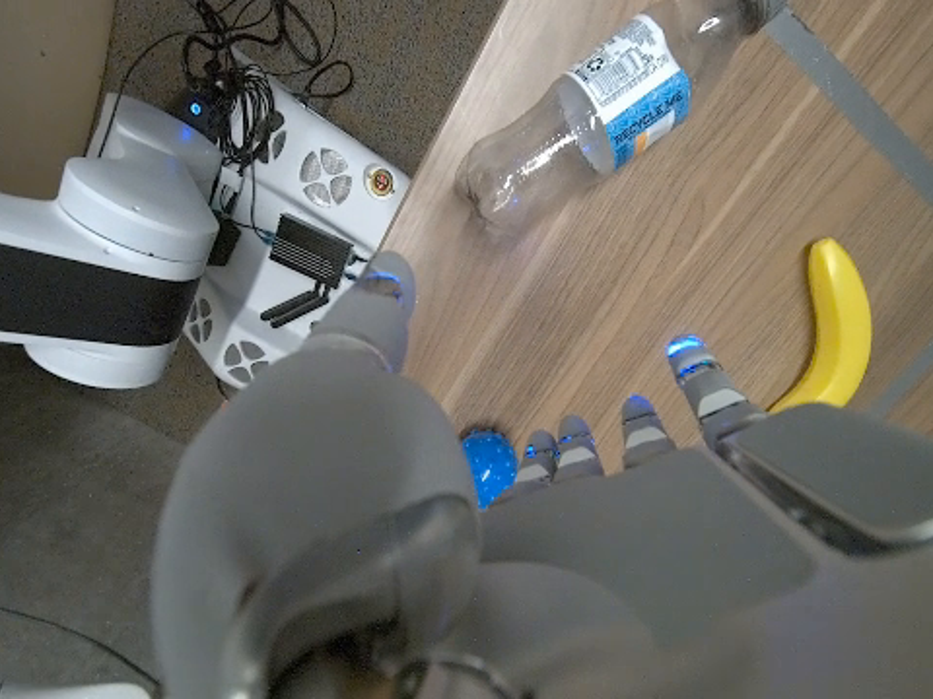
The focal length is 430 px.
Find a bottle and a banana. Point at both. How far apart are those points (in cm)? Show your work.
Bottle: pixel (624, 96), depth ~ 25.4 cm
Banana: pixel (829, 385), depth ~ 36.4 cm
Gap in the image plane ~ 26.8 cm
Depth gap = 36.4 - 25.4 = 11.0 cm
Distance = sqrt(gap in the image plane**2 + depth gap**2) = sqrt(26.8**2 + 11.0**2) = 29.0 cm
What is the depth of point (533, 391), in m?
0.390
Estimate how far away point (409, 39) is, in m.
1.015
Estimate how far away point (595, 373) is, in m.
0.386
